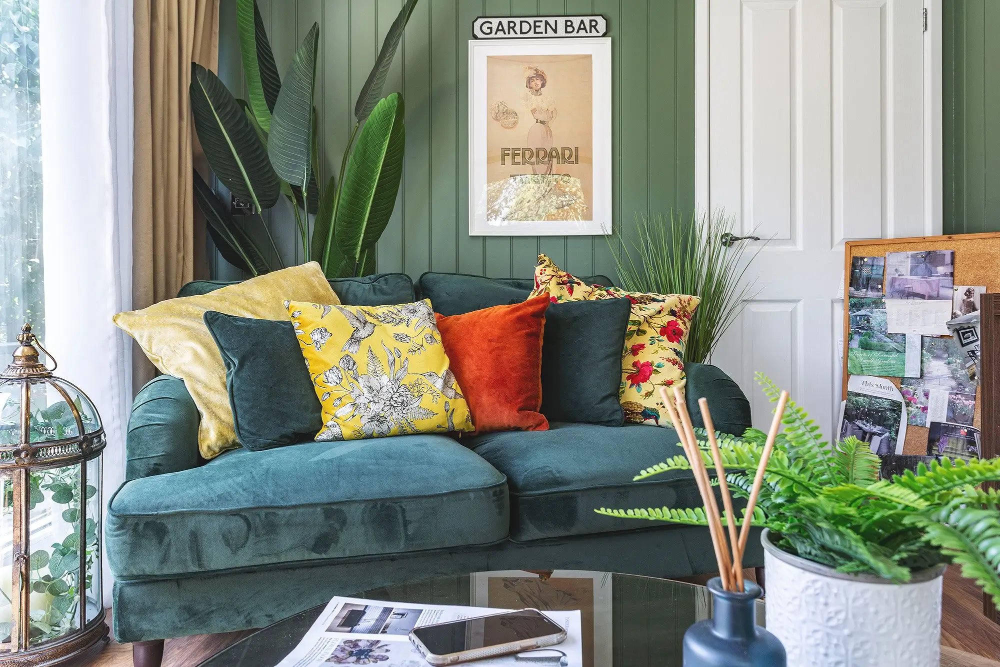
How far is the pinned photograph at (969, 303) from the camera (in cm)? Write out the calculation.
Edge pixels: (952, 292), (985, 292)
Actual span ≈ 12.6 cm
Span in the image = 985 − 952 = 33 px
Focal length ≈ 670 px
Depth = focal length × actual span ÷ span in the image = 670 × 12.6 ÷ 33 = 255.8 cm
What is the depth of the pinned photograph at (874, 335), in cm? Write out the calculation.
Edge pixels: (880, 298), (880, 375)
Actual span ≈ 32.5 cm
Span in the image = 375 − 298 = 77 px
Depth = focal length × actual span ÷ span in the image = 670 × 32.5 ÷ 77 = 282.8 cm
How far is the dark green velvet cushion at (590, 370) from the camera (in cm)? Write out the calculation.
Edge pixels: (588, 300), (582, 423)
Actual span ≈ 37.8 cm
Span in the image = √((588 − 582)² + (423 − 300)²) = 123 px
Depth = focal length × actual span ÷ span in the image = 670 × 37.8 ÷ 123 = 205.9 cm
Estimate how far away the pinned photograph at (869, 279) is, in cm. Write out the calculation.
Edge pixels: (866, 256), (866, 297)
Actual span ≈ 17.5 cm
Span in the image = 297 − 256 = 41 px
Depth = focal length × actual span ÷ span in the image = 670 × 17.5 ÷ 41 = 286.0 cm
